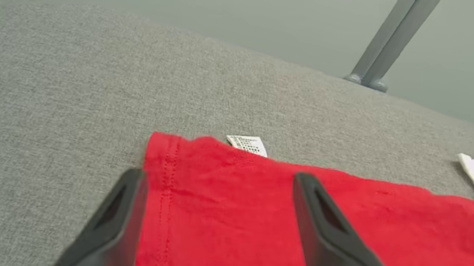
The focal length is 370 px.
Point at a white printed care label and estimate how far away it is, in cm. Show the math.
Position in the image: (249, 143)
Endpoints: (226, 136), (264, 147)
Span in pixels = sqrt((264 - 226)**2 + (147 - 136)**2) = 40 px
True span ~ 2.6 cm
Depth = focal length * true span / span in pixels = 370 * 2.6 / 40 = 24.1 cm
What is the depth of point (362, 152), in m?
0.275
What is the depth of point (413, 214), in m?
0.242
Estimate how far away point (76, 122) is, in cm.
21.5
